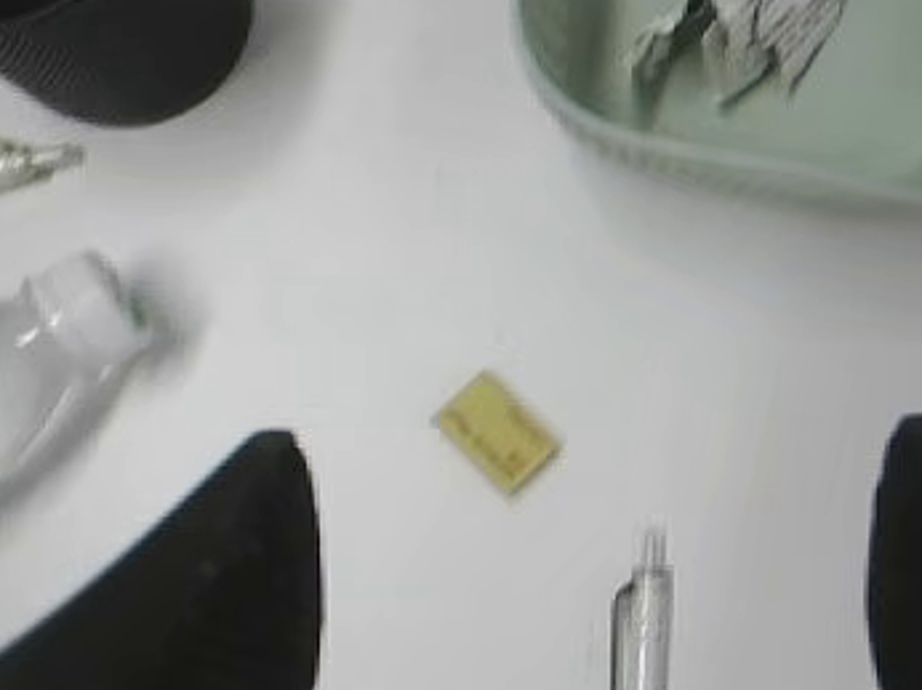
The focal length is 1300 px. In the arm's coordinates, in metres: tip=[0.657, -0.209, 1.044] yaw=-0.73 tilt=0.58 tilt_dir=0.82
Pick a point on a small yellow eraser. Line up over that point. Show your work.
Small yellow eraser: pixel (499, 435)
Spot straight below the gripper: (578, 473)
Error right in the image ≈ -0.023 m
Error up in the image ≈ 0.011 m
Image right, in the arm's axes = (cos(yaw), sin(yaw)) = (cos(-0.73), sin(-0.73)) = (0.745, -0.667)
Image up, in the arm's axes = (-sin(yaw), cos(yaw)) = (0.667, 0.745)
Move = error right · image right + error up · image up = -0.023 · (0.745, -0.667) + 0.011 · (0.667, 0.745) = (-0.010, 0.024) m
Goal = tip + move = (0.657, -0.209) + (-0.010, 0.024) = (0.647, -0.185) m
Length of the move = √((-0.010)² + 0.024²) = 0.026 m
Lined up to begin with (within 0.02 m)? 0.026 ≥ 0.02, so no
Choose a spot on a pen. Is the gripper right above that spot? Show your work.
Pen: pixel (643, 606)
Spot straight below the gripper: (578, 473)
Error right in the image ≈ 0.018 m
Error up in the image ≈ -0.036 m
Image right, in the arm's axes = (cos(yaw), sin(yaw)) = (cos(-0.73), sin(-0.73)) = (0.745, -0.667)
Image up, in the arm's axes = (-sin(yaw), cos(yaw)) = (0.667, 0.745)
Move = error right · image right + error up · image up = 0.018 · (0.745, -0.667) + (-0.036) · (0.667, 0.745) = (-0.011, -0.039) m
Goal = tip + move = (0.657, -0.209) + (-0.011, -0.039) = (0.646, -0.248) m
Length of the move = √((-0.011)² + (-0.039)²) = 0.041 m
Lined up (within 0.02 m)? 0.041 ≥ 0.02, so no
